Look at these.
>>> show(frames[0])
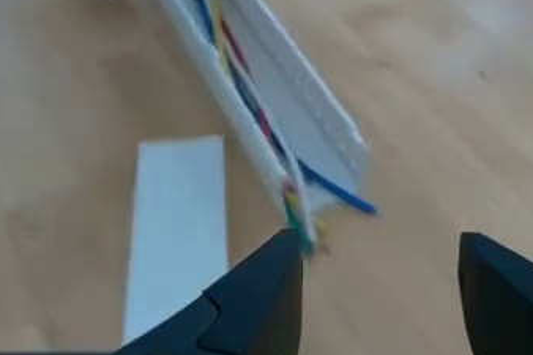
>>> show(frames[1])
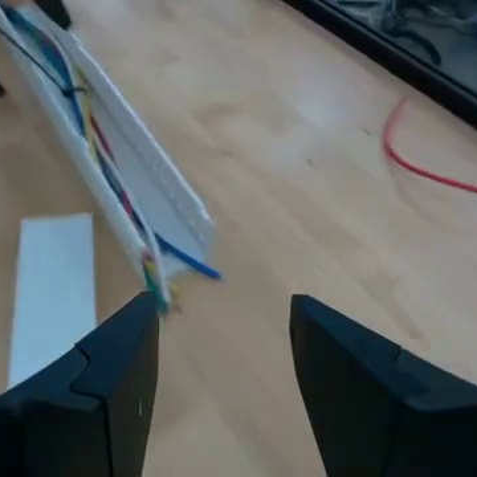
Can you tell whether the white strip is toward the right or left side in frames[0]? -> left
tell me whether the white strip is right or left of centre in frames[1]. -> left
